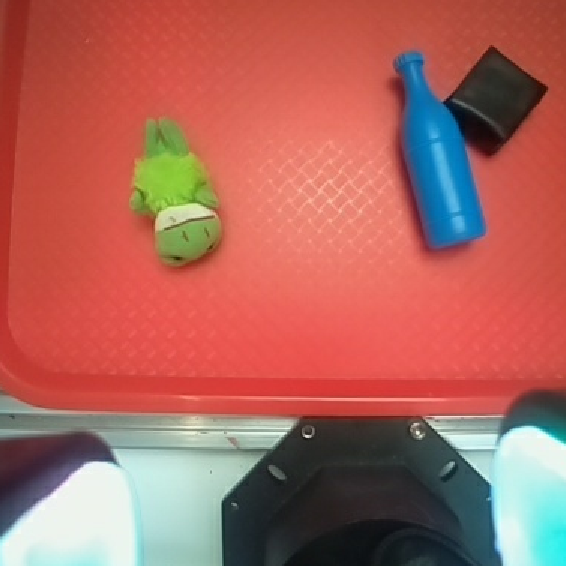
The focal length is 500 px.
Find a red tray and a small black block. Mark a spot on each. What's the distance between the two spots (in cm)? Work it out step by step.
Red tray: at (317, 329), depth ≈ 28.4 cm
Small black block: at (496, 98), depth ≈ 26.2 cm
Offset in the image plane ≈ 15.8 cm
Depth offset = 28.4 − 26.2 = 2.2 cm
Distance = √(offset in the image plane² + depth offset²) = √(15.8² + 2.2²) = 16.0 cm
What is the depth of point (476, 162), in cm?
29.0
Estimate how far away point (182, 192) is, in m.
0.26
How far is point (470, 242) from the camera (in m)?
0.29
